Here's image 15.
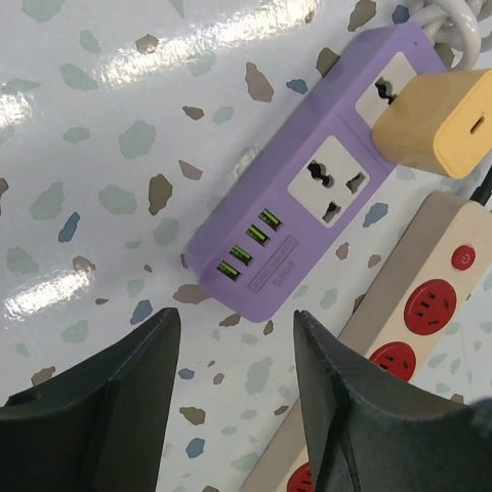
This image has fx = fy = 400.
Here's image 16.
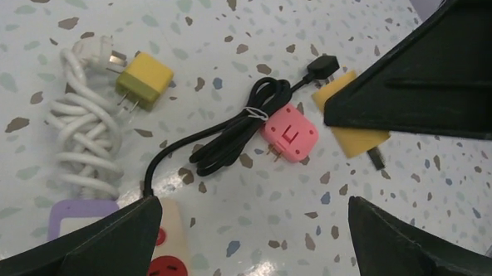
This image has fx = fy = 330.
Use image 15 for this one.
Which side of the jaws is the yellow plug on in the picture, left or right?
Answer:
right
